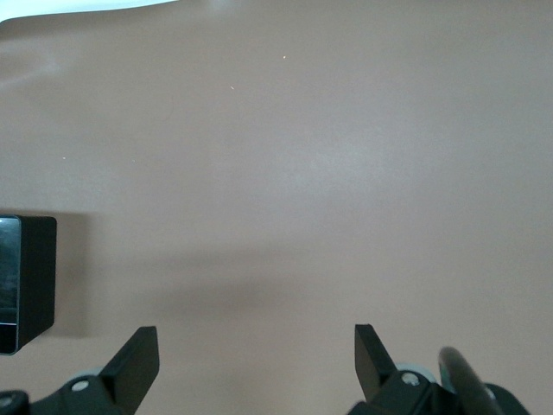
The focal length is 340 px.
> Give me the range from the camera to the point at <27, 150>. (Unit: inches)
26 inches
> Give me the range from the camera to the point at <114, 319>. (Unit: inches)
26 inches
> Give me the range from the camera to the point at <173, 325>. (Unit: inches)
26 inches
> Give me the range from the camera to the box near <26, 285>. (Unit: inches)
23 inches
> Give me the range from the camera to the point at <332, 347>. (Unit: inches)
26 inches
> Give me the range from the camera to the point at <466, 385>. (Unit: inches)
6 inches
